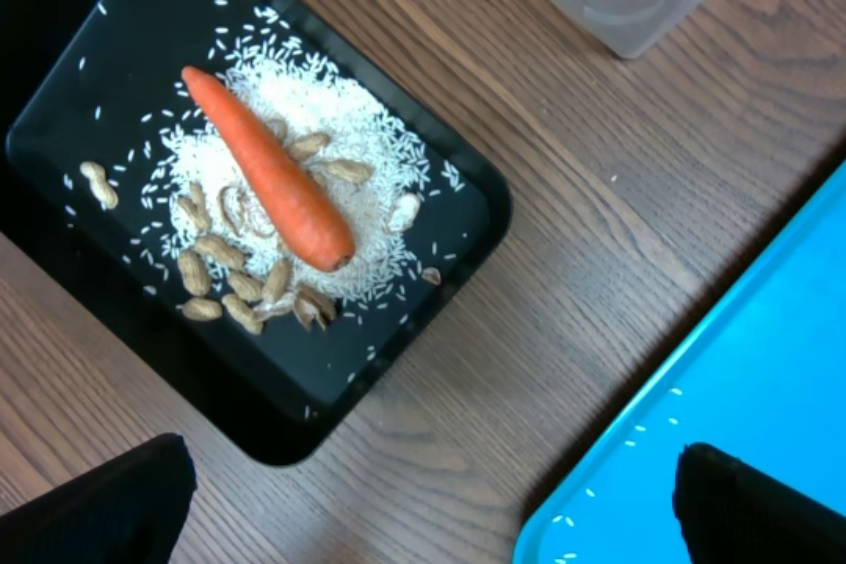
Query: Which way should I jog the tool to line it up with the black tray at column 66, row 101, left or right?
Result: left
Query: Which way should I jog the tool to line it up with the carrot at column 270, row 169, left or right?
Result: left
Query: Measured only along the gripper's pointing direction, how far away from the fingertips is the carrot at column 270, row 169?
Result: ~17.0 cm
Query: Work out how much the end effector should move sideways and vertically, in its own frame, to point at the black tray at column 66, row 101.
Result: 20.8 cm to the left, 4.0 cm up
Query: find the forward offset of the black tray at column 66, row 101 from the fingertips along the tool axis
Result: ~22.8 cm
